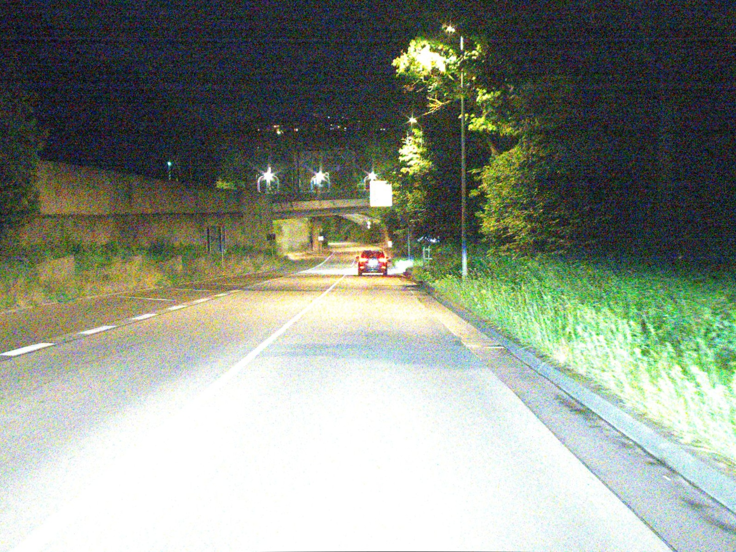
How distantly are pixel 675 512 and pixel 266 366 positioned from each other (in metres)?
11.8

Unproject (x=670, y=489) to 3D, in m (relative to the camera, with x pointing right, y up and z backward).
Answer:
(1.97, -1.38, -10.21)

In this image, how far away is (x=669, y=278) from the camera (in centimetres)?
2382

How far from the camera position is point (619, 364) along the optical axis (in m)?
15.9

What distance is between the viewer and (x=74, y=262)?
50.2 m

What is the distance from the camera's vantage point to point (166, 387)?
17492 mm

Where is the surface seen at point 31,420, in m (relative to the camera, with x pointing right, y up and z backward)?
(-3.00, -1.28, -14.10)

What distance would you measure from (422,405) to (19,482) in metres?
6.11

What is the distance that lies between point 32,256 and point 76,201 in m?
14.0

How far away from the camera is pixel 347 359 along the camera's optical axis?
22.0 meters

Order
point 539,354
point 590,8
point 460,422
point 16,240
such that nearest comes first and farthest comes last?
point 460,422 < point 539,354 < point 590,8 < point 16,240

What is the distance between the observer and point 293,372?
1982cm

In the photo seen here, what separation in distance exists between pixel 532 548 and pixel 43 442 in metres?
5.56

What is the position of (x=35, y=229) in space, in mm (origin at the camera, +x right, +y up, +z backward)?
(-9426, 1302, -44850)

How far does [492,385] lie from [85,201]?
46.6 m

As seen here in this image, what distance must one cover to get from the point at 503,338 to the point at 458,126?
3193 centimetres

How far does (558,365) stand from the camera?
1891 cm

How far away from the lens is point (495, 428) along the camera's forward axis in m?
13.7

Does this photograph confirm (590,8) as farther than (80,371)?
Yes

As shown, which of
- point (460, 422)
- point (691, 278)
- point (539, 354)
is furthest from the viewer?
point (691, 278)

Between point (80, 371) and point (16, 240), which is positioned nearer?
point (80, 371)

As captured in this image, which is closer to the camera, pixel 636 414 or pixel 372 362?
pixel 636 414

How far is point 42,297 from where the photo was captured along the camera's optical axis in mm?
40480
